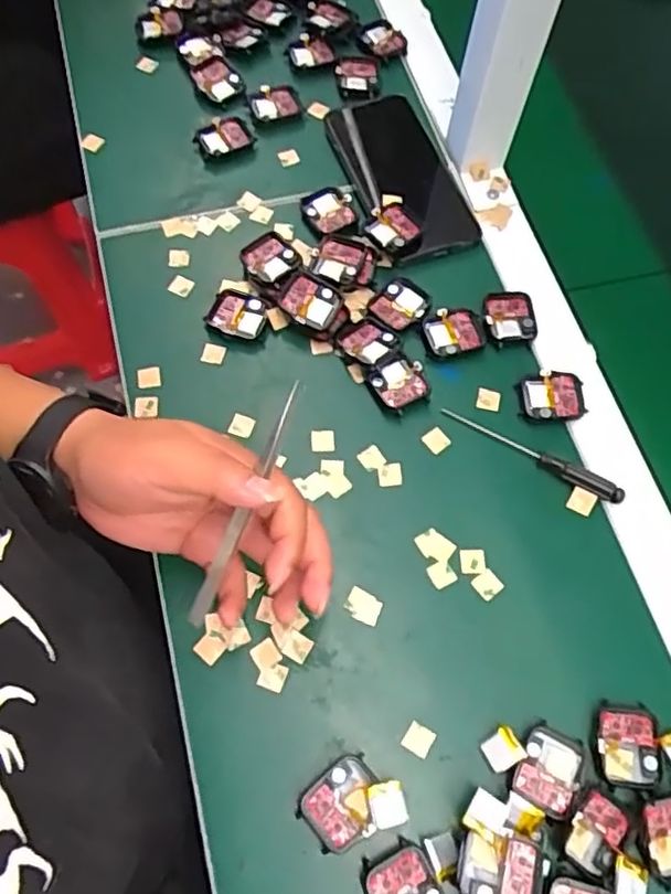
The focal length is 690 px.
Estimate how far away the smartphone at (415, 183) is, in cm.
56.4
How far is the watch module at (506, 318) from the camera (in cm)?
51.6
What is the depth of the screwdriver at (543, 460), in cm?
47.4
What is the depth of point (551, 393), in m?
0.486
